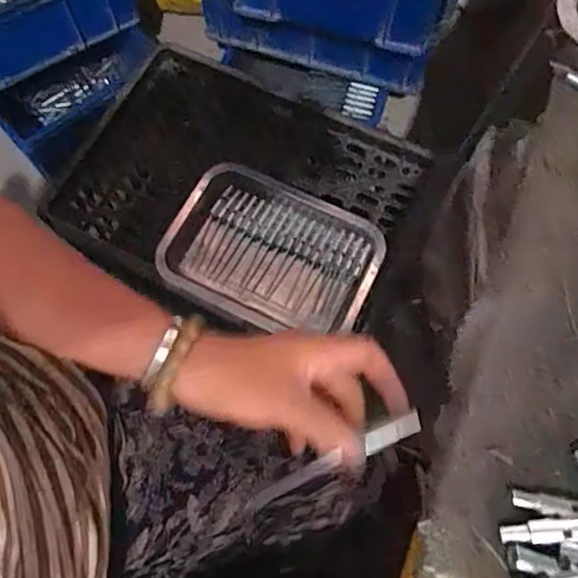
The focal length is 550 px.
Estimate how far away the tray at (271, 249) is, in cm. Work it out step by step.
Edges: (175, 215), (366, 300)
True size: about 27.1 cm
Apparent size = sqrt((366 - 175)^2 + (300 - 215)^2) = 209 px
Depth = focal length * true size / apparent size = 550 * 27.1 / 209 = 71.3 cm
